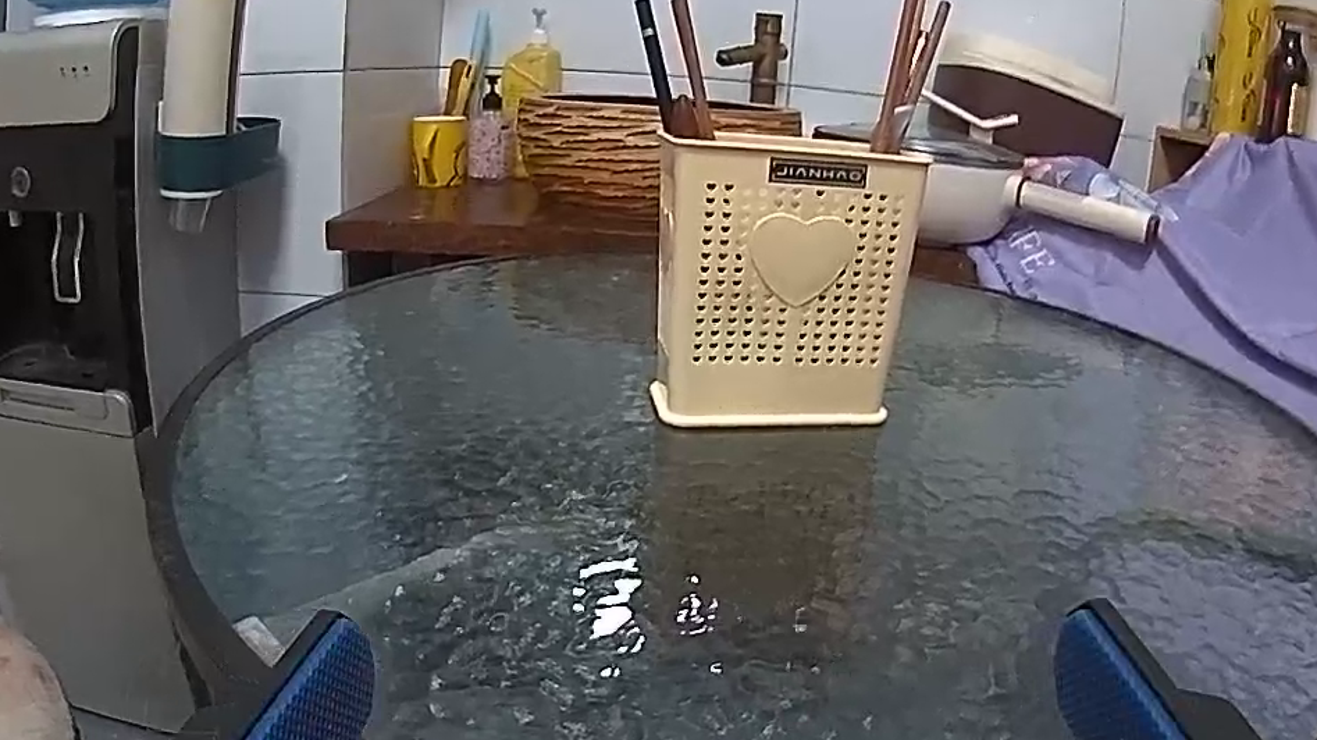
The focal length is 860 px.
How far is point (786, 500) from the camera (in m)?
0.403
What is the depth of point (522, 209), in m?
1.068
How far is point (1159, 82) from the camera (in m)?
1.370
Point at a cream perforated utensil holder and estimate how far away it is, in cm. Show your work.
Position in the image: (783, 256)
Edges: (783, 425), (796, 138)
Span in the image = sqrt((796 - 783)^2 + (425 - 138)^2) = 287 px
Physical span: about 15.9 cm
Distance from the camera = focal length * physical span / span in the image = 860 * 15.9 / 287 = 47.6 cm
